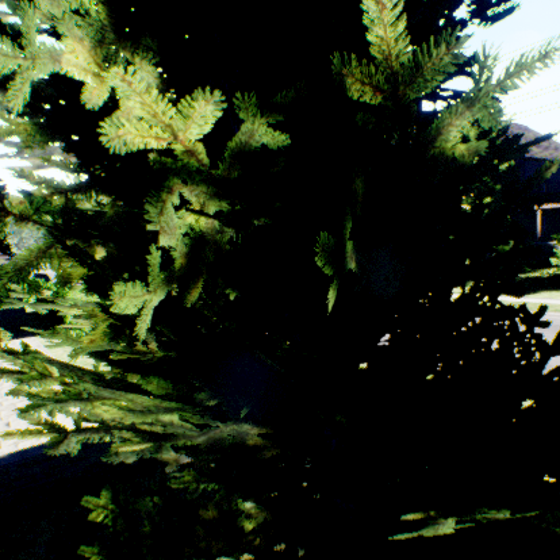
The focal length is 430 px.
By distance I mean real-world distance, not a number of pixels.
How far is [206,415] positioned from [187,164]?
1312 millimetres

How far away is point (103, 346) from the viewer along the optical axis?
8.50ft

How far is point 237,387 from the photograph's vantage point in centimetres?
239

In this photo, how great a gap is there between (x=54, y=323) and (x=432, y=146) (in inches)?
1095

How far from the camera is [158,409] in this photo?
2255mm

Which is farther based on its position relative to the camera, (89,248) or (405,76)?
(89,248)

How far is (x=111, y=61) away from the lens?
2076mm

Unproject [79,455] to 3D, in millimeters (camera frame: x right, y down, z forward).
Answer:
(-3150, 2815, 6975)

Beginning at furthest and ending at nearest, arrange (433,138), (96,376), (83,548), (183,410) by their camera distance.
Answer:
(83,548) > (96,376) > (183,410) > (433,138)

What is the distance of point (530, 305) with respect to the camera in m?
17.9

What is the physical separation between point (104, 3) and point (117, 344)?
141 cm

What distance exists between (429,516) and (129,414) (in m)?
1.48

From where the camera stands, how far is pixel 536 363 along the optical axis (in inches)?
91.0

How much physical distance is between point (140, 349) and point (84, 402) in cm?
60

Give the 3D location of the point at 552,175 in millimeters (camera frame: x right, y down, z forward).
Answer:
(22390, -8463, 34330)

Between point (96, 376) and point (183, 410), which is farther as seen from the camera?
point (96, 376)

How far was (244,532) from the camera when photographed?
4.23m

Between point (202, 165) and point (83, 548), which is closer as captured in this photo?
point (202, 165)

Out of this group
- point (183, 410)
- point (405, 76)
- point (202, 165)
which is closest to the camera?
point (405, 76)

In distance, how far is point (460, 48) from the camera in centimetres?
133

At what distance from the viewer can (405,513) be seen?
2.80 metres

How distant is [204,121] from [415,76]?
71cm

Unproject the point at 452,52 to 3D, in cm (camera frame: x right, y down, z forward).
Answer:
(53, -69, 135)
